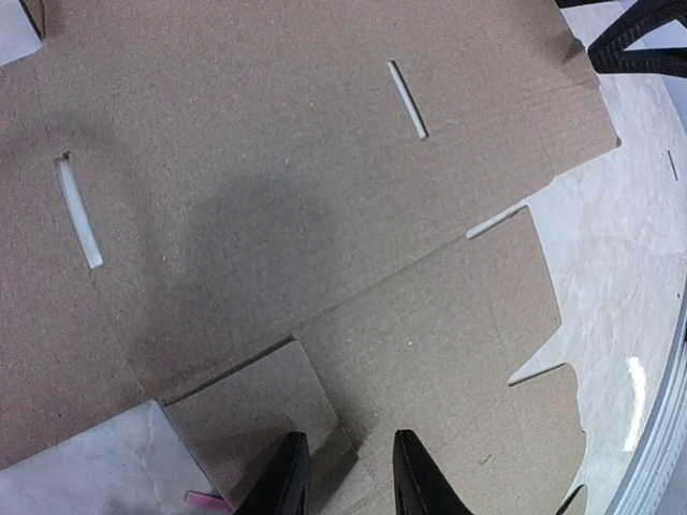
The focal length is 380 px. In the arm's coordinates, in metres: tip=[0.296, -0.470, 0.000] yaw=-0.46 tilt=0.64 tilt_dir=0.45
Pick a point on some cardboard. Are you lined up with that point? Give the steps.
Cardboard: pixel (234, 423)
Where the gripper would land if it went straight down: (349, 445)
Offset right in the image: about -0.031 m
Offset up in the image: about 0.013 m
Image right, in the arm's axes = (cos(yaw), sin(yaw)) = (cos(-0.46), sin(-0.46)) = (0.896, -0.444)
Image up, in the arm's axes = (-sin(yaw), cos(yaw)) = (0.444, 0.896)
Move = offset right * image right + offset up * image up = -0.031 * (0.896, -0.444) + 0.013 * (0.444, 0.896) = (-0.022, 0.025) m
Target = tip + move = (0.296, -0.470) + (-0.022, 0.025) = (0.274, -0.445) m
Distance to move = sqrt((-0.022)^2 + 0.025^2) = 0.033 m
Lined up (within 0.02 m)? 0.033 >= 0.02, so no
